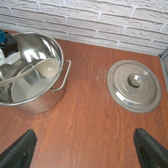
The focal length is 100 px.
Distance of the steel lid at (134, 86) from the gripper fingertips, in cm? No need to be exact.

45 cm.

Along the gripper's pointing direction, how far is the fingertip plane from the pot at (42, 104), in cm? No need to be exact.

20 cm.

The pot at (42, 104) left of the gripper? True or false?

True.

